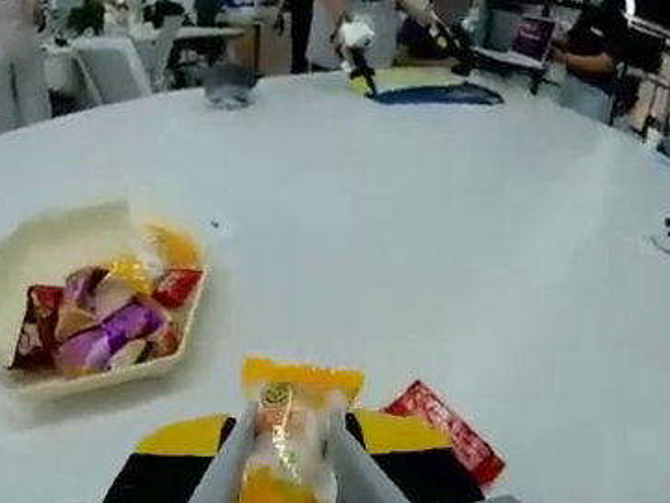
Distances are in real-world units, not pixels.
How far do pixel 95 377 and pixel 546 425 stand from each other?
219 millimetres

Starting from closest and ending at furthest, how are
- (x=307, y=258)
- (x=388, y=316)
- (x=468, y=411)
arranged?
(x=468, y=411), (x=388, y=316), (x=307, y=258)

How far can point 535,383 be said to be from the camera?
0.185 meters

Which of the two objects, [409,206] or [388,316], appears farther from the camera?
[409,206]

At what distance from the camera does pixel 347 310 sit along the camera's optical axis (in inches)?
8.50

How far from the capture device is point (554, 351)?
7.96 inches

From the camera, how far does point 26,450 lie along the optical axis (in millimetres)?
120

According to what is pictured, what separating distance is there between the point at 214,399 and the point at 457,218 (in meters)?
0.225

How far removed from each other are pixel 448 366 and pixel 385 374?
0.112 ft

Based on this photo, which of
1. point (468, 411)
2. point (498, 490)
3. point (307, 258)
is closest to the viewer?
point (498, 490)

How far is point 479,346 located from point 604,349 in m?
0.096

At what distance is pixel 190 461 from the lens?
0.076m

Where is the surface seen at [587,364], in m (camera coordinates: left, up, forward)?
(-0.155, -0.069, 0.196)

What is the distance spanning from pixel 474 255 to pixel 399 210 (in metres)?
0.070

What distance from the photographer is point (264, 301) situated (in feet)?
0.708

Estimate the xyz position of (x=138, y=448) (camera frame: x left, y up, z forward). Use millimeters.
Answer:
(45, -48, 77)

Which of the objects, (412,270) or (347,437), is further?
(412,270)

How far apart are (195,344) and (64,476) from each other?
95mm

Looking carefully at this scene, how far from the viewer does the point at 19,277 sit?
198 mm

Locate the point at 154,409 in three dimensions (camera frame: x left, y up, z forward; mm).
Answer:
(79, -73, 155)

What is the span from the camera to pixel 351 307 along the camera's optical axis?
219 millimetres

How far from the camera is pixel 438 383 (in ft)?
0.599

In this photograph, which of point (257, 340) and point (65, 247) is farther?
point (65, 247)
